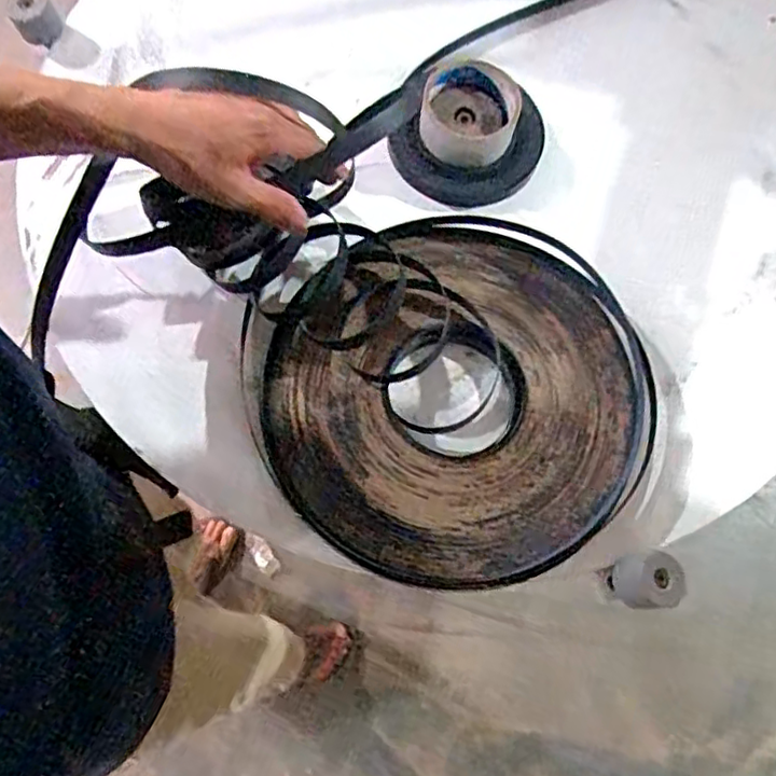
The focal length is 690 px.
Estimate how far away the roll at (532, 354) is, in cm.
53.6
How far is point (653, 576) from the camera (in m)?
0.484
